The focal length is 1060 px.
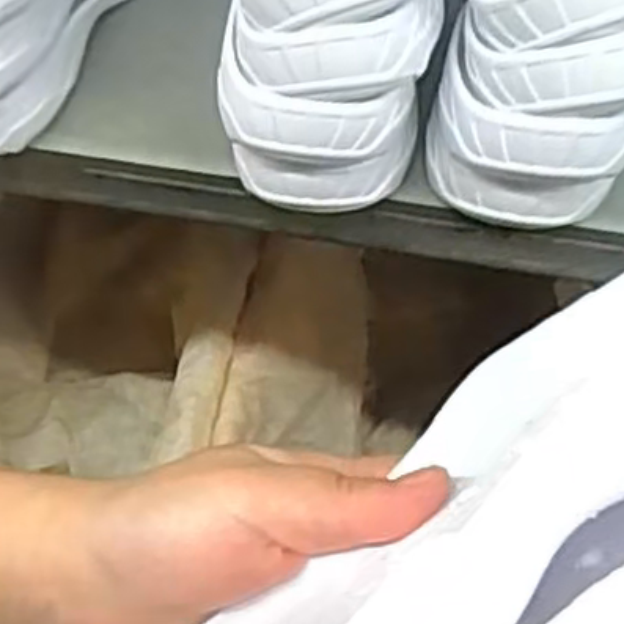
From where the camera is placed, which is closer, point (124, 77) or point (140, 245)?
point (124, 77)

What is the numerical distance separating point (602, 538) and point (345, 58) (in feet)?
0.809

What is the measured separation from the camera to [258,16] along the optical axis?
42.8 centimetres

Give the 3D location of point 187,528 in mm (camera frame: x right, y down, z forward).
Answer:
(-33, 57, 277)

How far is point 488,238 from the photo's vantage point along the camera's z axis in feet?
1.710

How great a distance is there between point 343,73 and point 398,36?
0.025 metres

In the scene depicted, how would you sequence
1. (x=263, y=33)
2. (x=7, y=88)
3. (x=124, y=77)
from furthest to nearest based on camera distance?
(x=124, y=77)
(x=7, y=88)
(x=263, y=33)

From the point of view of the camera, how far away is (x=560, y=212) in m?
0.484

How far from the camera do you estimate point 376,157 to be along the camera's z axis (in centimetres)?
47.4

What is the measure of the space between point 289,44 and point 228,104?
0.171ft

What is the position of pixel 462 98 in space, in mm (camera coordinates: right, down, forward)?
(61, -88, 454)

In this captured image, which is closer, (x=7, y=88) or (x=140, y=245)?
(x=7, y=88)

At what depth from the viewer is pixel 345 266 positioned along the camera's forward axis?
1067mm

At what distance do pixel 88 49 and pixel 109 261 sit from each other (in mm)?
703

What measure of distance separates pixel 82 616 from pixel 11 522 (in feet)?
0.114

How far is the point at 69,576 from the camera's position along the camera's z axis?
290 millimetres

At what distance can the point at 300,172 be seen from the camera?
0.474 m

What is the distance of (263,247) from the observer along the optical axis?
0.953 meters

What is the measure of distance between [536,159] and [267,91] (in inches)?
4.40

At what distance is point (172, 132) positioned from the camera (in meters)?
0.540

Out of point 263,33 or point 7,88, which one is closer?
point 263,33

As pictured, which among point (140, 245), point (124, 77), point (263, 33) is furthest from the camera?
point (140, 245)

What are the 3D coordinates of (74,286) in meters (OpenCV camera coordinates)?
(-0.293, -0.031, 1.287)
